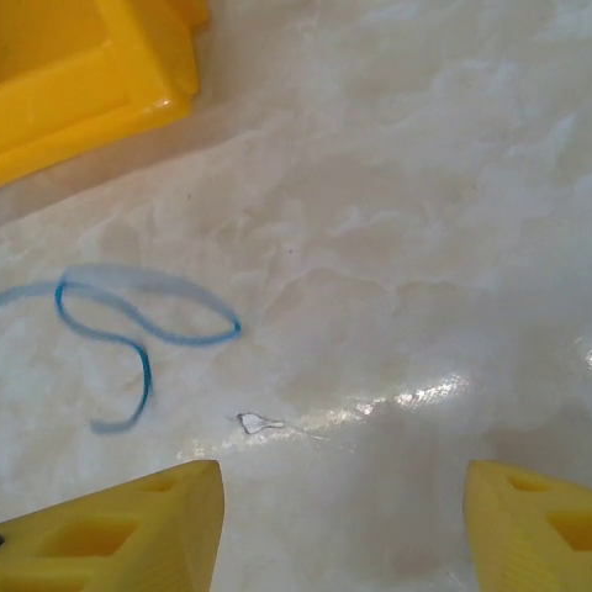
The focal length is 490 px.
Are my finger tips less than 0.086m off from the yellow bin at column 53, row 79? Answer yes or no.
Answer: no
